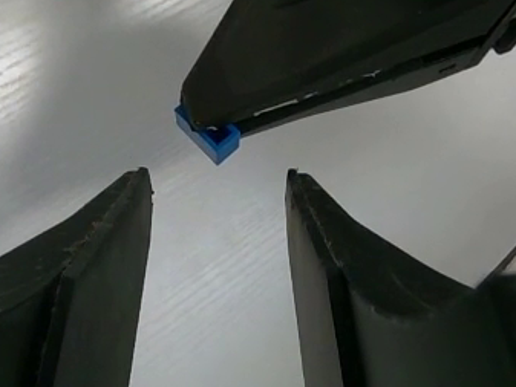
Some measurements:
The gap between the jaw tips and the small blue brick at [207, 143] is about 1.1 centimeters.
